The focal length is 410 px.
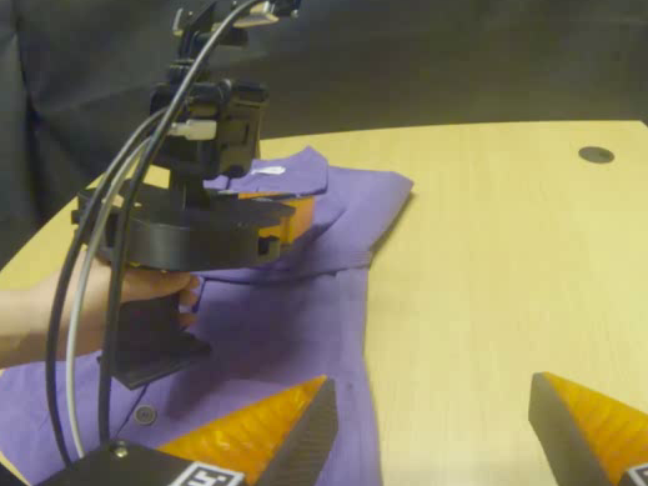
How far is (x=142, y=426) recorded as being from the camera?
10.74 inches

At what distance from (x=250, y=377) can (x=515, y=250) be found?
265 mm

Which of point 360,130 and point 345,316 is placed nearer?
point 345,316

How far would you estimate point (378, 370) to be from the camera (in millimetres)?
281

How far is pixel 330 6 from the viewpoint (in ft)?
1.739

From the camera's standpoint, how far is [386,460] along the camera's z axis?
220 mm

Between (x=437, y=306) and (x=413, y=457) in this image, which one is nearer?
(x=413, y=457)

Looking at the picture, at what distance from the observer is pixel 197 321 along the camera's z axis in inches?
14.37

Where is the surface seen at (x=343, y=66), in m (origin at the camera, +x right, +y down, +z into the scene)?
(0.019, -0.322, 0.598)

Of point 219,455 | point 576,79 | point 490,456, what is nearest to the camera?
point 219,455

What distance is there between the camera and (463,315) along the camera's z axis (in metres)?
0.300

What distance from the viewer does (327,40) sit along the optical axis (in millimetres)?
572

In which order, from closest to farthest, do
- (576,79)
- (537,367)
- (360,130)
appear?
(537,367) → (576,79) → (360,130)

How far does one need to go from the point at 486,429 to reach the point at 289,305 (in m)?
0.204

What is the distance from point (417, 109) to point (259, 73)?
29.2 cm

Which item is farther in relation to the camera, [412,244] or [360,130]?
[360,130]

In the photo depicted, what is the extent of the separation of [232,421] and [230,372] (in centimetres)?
20.1

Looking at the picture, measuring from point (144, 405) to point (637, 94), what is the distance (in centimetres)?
80.9

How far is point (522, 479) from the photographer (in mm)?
179

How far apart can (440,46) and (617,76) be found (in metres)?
0.302

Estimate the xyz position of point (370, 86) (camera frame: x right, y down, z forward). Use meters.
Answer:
(0.066, -0.290, 0.612)

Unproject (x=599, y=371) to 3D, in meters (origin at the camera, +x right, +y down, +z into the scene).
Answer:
(0.182, 0.108, 0.216)

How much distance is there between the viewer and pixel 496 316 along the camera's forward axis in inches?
11.33
